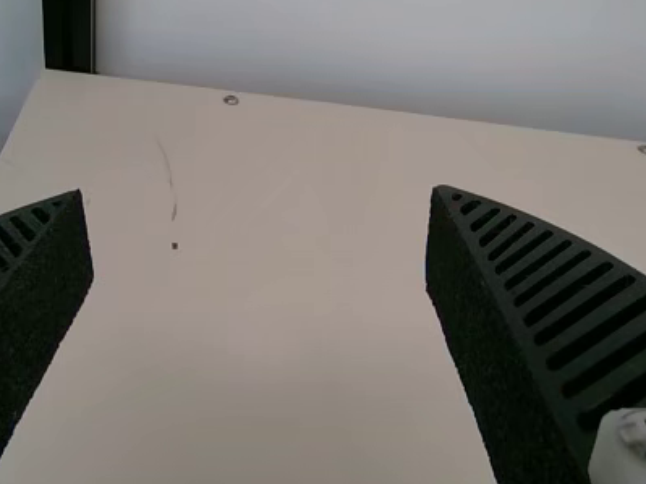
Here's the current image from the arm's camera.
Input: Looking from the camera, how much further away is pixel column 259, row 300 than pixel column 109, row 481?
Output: 10.2cm.
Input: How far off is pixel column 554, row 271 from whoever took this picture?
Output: 10.1cm.
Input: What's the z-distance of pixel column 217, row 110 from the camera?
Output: 54.6cm.
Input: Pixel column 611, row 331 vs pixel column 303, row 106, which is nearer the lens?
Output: Pixel column 611, row 331.
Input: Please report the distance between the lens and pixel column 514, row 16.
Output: 60.6cm.
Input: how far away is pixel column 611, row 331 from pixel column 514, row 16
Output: 58.3cm.
